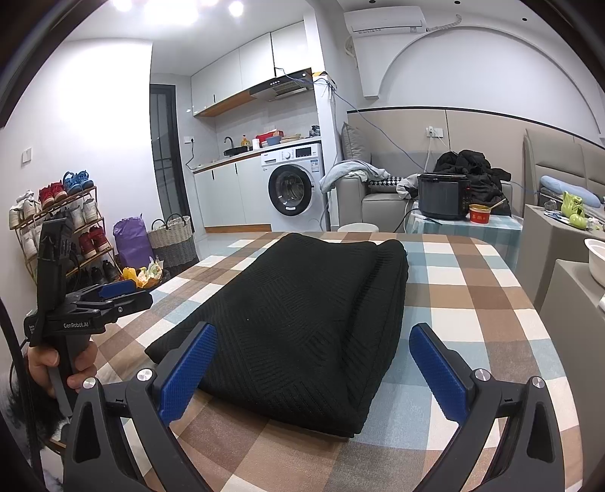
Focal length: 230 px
> Please determine whether the spot at pixel 244,120 is closer to the camera than the spot at pixel 129,173.
no
> Give me the direct distance from the spot at pixel 319,370 to the spot at pixel 129,173.
Approximately 2.89 m.
> How far is it from the spot at pixel 276,70 over to the spot at pixel 235,226?
Roughly 2.15 m in a straight line.
> Could you check if the spot at pixel 319,370 is closer to the camera than 0.39 m?
yes
